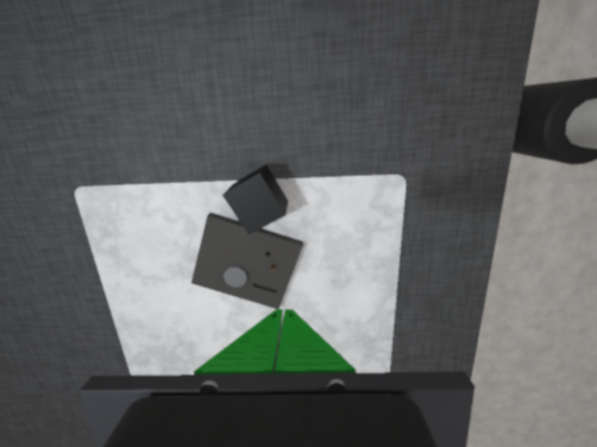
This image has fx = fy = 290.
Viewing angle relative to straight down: 22 deg
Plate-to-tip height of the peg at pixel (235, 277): 0.6 centimetres
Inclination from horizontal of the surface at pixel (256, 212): 0 deg
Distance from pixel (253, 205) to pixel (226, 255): 10.5 centimetres
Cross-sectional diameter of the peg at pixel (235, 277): 3.1 centimetres
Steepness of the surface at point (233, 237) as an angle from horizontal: 0 deg
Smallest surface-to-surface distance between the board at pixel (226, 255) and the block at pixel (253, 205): 1.1 centimetres
